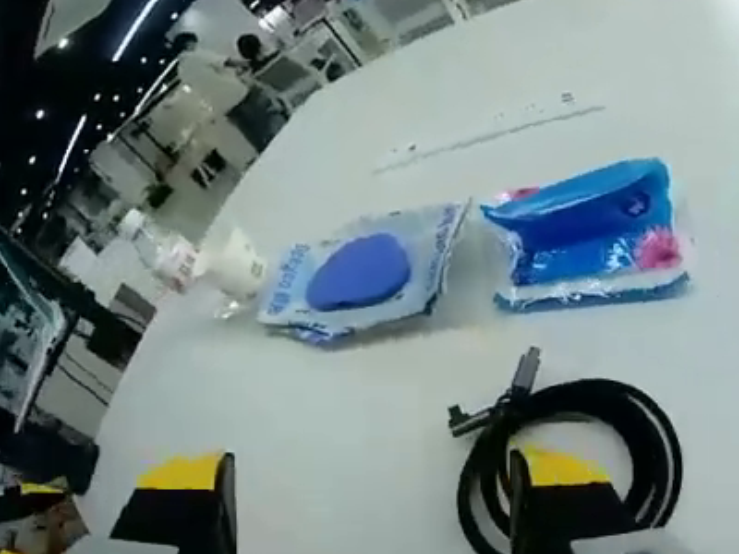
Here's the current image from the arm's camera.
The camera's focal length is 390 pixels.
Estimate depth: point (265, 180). ~75 centimetres
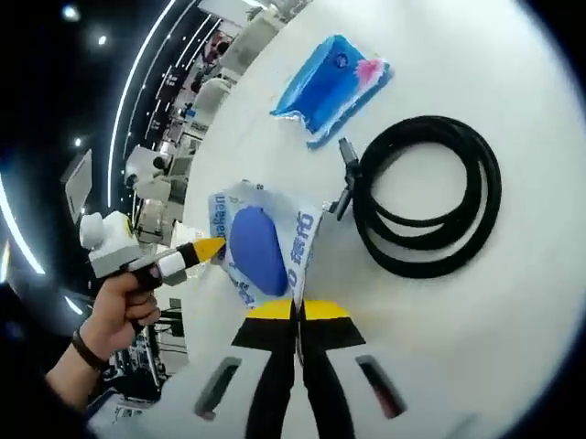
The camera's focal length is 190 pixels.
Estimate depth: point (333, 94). ~18 centimetres
